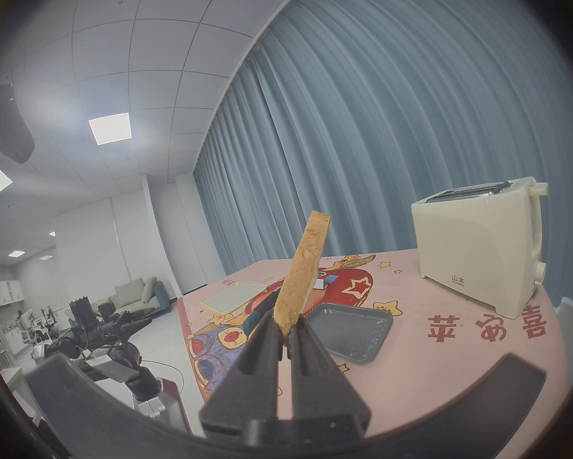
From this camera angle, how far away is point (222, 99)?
1.816 metres

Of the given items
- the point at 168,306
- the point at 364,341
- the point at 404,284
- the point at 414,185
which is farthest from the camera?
the point at 168,306

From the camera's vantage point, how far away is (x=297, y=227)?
58.15 inches

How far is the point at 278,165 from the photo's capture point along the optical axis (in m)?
1.416

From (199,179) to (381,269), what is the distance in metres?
3.900

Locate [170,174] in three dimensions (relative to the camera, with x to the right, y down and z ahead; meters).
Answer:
(-2.717, -1.285, 3.212)

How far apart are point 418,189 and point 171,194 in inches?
176.00

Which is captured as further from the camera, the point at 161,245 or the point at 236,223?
the point at 161,245

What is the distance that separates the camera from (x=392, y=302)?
0.845ft

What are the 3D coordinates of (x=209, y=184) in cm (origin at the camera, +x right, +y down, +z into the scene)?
(-147.7, -86.9, 290.2)

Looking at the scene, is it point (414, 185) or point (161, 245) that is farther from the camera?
point (161, 245)

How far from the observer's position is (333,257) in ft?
2.111

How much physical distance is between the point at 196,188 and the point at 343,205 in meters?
3.760

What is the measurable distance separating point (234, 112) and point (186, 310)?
84.60 inches

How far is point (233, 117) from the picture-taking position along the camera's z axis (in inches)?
68.53

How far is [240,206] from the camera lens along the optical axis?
2.214m

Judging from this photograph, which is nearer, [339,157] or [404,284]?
[404,284]

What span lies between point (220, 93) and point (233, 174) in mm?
1173

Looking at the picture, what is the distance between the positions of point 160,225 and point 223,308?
12.409 feet

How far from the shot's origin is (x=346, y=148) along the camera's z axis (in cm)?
95.7

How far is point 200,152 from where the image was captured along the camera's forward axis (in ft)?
9.565

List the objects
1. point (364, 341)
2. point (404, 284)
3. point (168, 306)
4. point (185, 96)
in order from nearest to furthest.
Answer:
point (364, 341), point (404, 284), point (185, 96), point (168, 306)

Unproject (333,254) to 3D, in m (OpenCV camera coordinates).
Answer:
(0.383, 0.207, 1.287)
